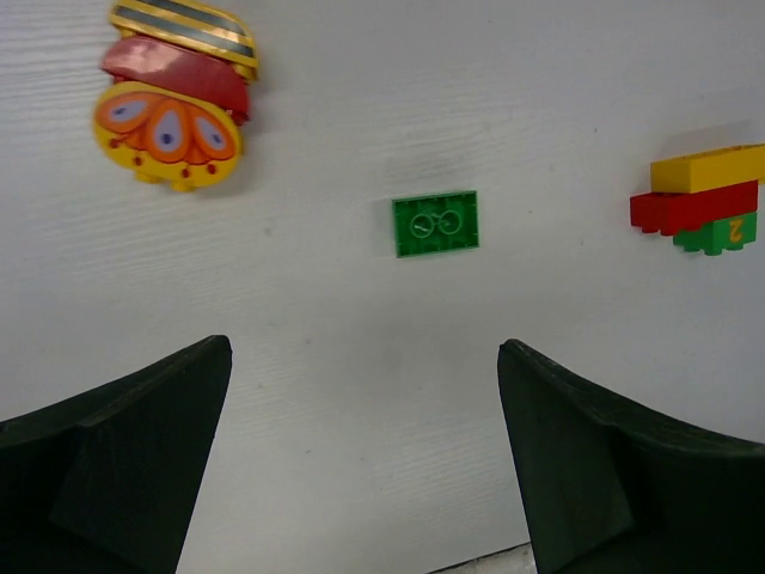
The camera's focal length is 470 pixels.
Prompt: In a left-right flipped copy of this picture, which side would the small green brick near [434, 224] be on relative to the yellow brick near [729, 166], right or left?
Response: Right

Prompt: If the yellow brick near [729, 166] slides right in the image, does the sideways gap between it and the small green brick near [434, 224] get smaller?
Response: No

